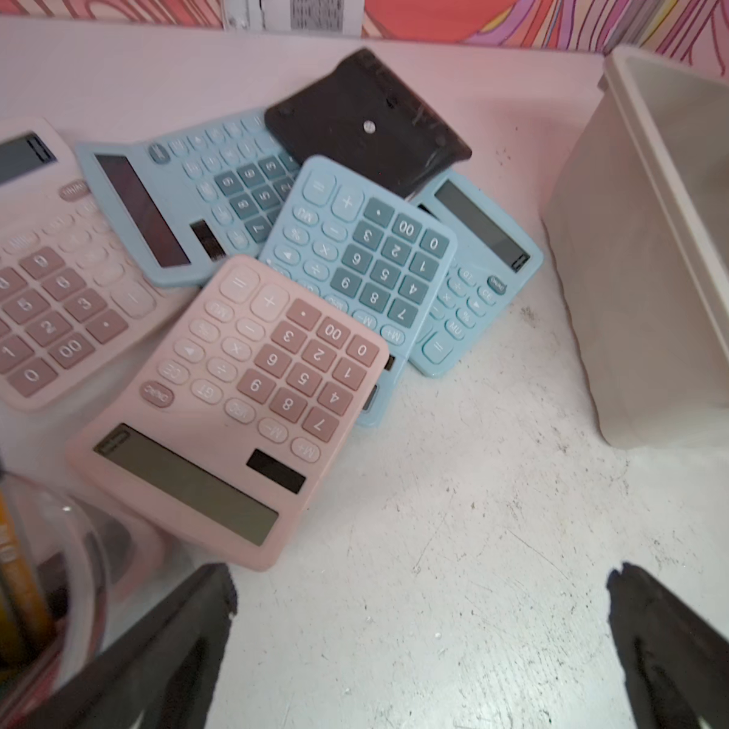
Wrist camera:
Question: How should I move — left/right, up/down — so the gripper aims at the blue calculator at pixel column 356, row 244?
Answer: 1.6 inches to the left, 1.0 inches up.

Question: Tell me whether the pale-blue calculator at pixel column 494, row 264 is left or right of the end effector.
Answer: Right.

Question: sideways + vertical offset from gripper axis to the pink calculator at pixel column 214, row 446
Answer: 4.4 inches to the left, 2.1 inches down.

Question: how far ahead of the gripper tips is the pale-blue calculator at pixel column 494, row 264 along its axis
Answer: 11.0 inches.

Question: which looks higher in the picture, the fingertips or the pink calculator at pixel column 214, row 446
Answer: The pink calculator at pixel column 214, row 446.

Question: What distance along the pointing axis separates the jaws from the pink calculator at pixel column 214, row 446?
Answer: 4.7 inches.

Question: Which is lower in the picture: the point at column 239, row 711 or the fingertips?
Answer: The point at column 239, row 711.

